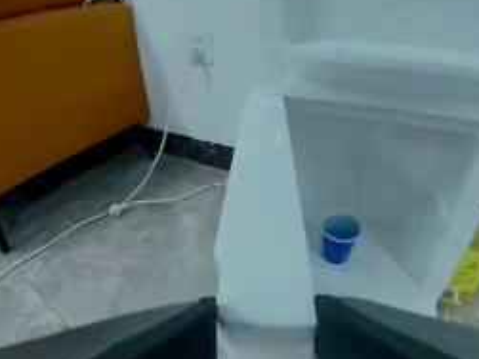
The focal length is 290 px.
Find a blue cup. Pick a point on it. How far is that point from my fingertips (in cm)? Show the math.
Where the fingertips would meet: at (282, 286), depth ≈ 11.0 cm
Blue cup: at (342, 232), depth ≈ 48.3 cm
Forward = object depth - fingertip depth = 48.3 - 11.0 = 37.3 cm
Right of the fingertips ≈ 13.1 cm
Down from the fingertips ≈ 8.2 cm
Distance = √(forward² + right² + down²) = √(37.3² + 13.1² + 8.2²) = 40.4 cm
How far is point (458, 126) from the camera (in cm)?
29.1
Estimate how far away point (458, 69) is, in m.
0.21
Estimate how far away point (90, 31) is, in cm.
69.7
